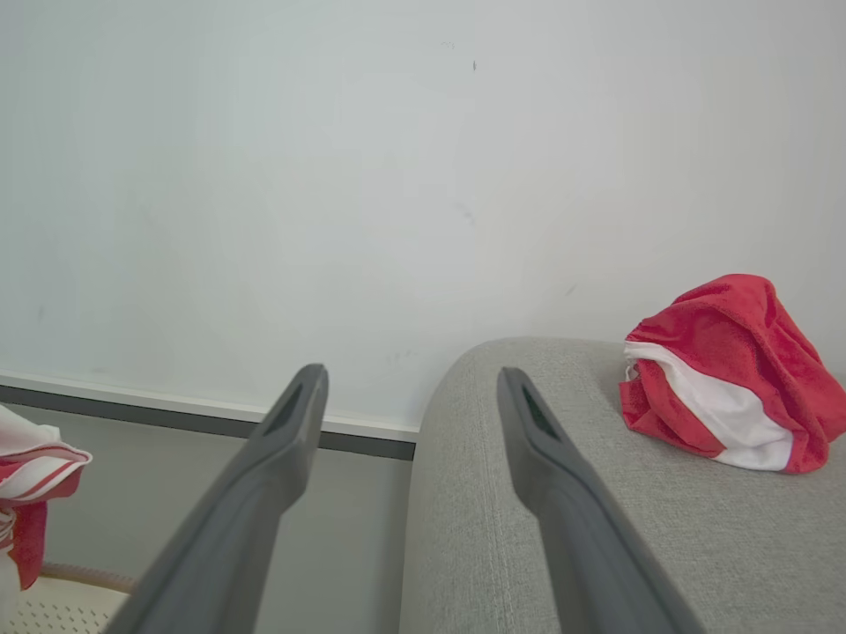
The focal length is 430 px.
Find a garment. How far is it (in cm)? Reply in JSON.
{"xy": [730, 388], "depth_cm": 27.0}
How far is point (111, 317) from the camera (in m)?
0.625
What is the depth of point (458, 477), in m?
0.321
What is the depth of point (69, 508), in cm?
55.7
